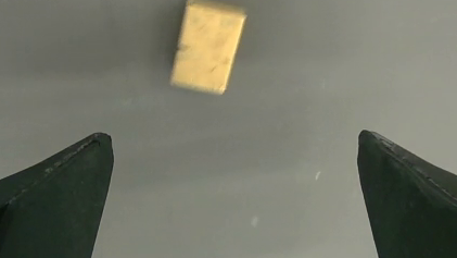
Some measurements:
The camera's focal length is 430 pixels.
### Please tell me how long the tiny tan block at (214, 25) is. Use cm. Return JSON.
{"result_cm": 3.4}

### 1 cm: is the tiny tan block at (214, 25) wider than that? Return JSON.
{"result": true}

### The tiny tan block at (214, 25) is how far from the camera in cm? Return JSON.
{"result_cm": 15.8}

